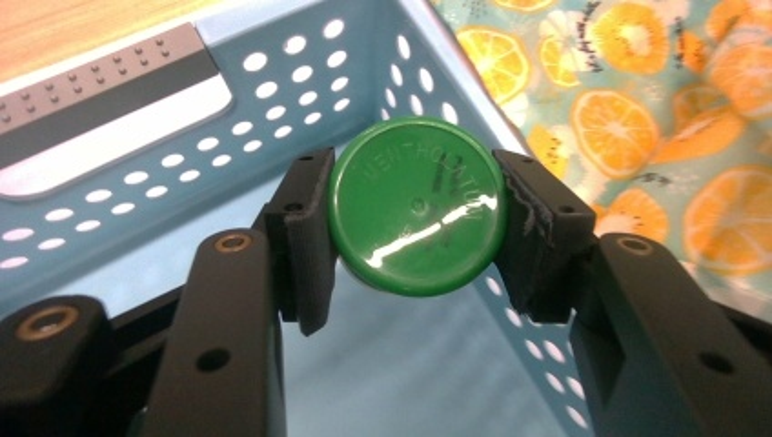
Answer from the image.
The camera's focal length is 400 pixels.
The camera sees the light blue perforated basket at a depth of 16cm.
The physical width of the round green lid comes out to 4cm.
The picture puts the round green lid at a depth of 8cm.
